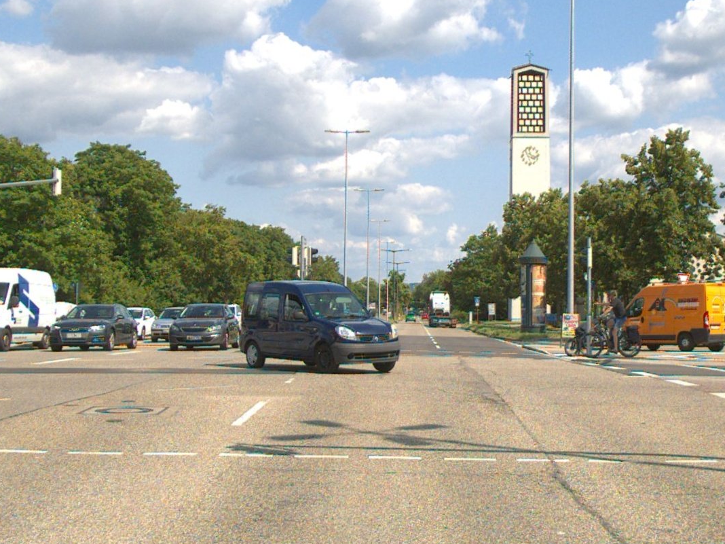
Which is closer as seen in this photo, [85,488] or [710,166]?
[85,488]

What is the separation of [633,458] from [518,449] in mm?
1138

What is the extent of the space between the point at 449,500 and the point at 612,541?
1.60 meters

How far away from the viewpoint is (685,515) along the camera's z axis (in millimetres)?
7665

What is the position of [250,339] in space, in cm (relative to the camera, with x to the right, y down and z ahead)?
(-238, 138, 2335)

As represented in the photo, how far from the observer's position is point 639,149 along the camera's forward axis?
53.6 m

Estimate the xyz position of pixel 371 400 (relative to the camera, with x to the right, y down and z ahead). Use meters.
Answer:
(0.14, 1.75, 15.66)

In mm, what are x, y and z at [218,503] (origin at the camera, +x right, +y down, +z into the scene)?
(-1046, 1613, 8041)

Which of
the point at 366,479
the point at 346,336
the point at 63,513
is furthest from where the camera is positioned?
the point at 346,336

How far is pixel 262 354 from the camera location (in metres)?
23.1

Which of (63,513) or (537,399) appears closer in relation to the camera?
(63,513)

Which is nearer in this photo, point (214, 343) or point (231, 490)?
point (231, 490)

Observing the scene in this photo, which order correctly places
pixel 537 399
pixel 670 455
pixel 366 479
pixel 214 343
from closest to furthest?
pixel 366 479, pixel 670 455, pixel 537 399, pixel 214 343

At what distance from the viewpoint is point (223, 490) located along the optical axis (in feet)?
27.8

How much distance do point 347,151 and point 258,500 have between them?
50611mm

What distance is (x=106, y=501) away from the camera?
7.89 m

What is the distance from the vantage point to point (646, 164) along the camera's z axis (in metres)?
55.0

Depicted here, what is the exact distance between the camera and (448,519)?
752cm

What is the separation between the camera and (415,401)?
15.5 metres

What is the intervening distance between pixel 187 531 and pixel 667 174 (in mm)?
50595

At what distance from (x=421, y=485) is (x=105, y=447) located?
3613 mm

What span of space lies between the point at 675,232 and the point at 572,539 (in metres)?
46.7

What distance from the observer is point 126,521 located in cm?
733
